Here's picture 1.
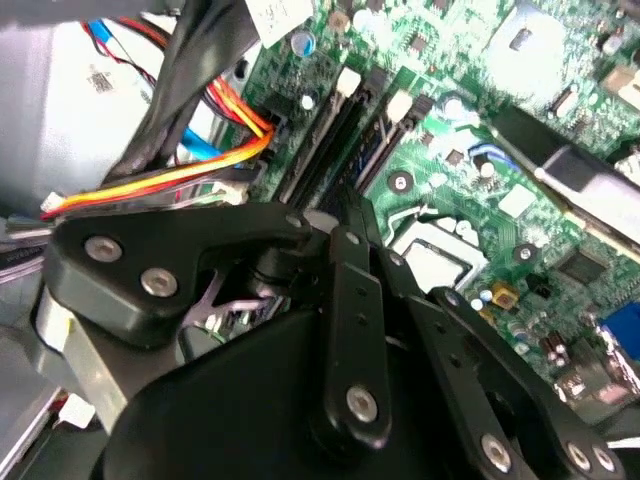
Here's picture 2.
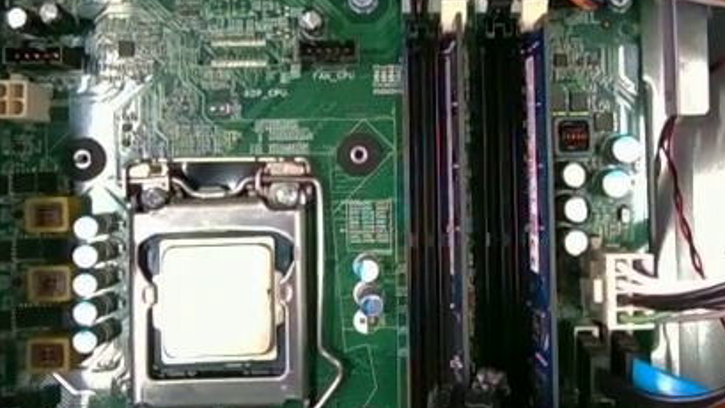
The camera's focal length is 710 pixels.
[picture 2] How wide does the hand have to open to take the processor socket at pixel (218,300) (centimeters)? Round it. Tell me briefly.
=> The processor socket at pixel (218,300): about 3 cm.
